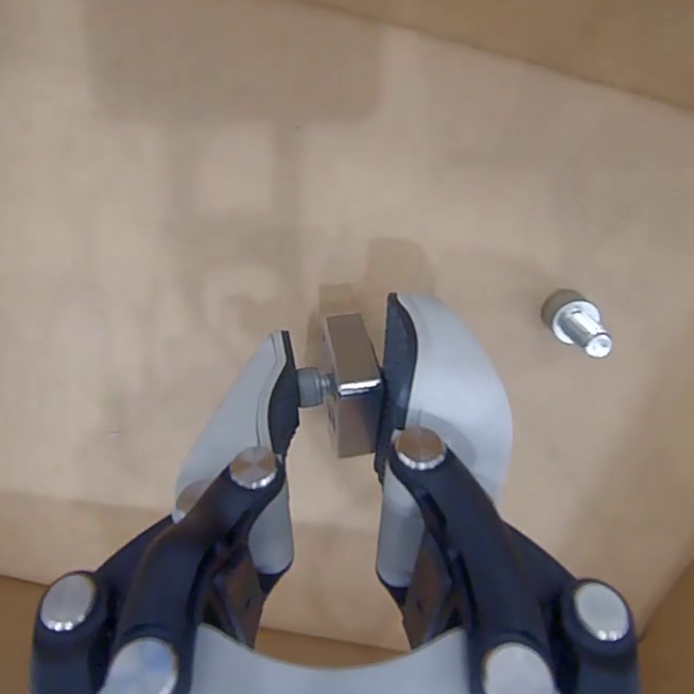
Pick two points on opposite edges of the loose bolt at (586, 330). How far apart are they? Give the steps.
True size ≈ 2.0 cm
Edges: (547, 300), (610, 348)
Size in pixels = √((610 − 547)² + (348 − 300)²) = 79 px
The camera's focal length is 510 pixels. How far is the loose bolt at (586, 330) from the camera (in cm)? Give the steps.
Distance from the camera = focal length × true size ÷ size in pixels = 510 × 2.0 ÷ 79 = 12.9 cm
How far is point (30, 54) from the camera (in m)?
0.112
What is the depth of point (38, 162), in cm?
12.1
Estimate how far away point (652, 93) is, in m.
0.115
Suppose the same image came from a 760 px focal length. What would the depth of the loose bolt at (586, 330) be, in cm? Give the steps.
Distance from the camera = focal length × true size ÷ size in pixels = 760 × 2.0 ÷ 79 = 19.2 cm
